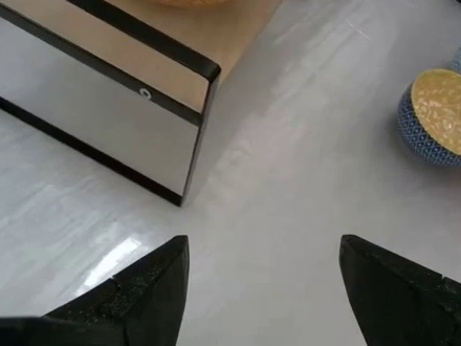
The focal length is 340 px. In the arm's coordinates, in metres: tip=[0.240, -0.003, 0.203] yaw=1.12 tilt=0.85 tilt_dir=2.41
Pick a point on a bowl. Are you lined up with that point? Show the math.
Bowl: pixel (452, 129)
Spot straight below the gripper: (175, 318)
Error right in the picture ~ 0.310 m
Error up in the picture ~ 0.221 m
Picture right, in the arm's axes = (cos(yaw), sin(yaw)) = (cos(1.12), sin(1.12)) = (0.436, 0.900)
Picture up, in the arm's axes = (-sin(yaw), cos(yaw)) = (-0.900, 0.436)
Move = error right * picture right + error up * picture up = 0.310 * (0.436, 0.900) + 0.221 * (-0.900, 0.436) = (-0.064, 0.375) m
Target = tip + move = (0.240, -0.003) + (-0.064, 0.375) = (0.176, 0.372) m
Distance to move = sqrt((-0.064)**2 + 0.375**2) = 0.380 m
Lined up (within 0.02 m)? 0.380 >= 0.02, so no
